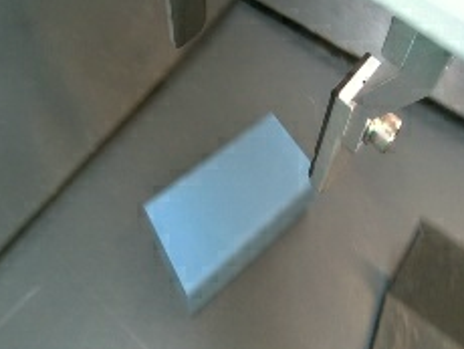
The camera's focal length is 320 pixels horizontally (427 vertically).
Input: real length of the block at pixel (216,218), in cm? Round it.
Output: ~10 cm
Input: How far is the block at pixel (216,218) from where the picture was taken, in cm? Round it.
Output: ~18 cm
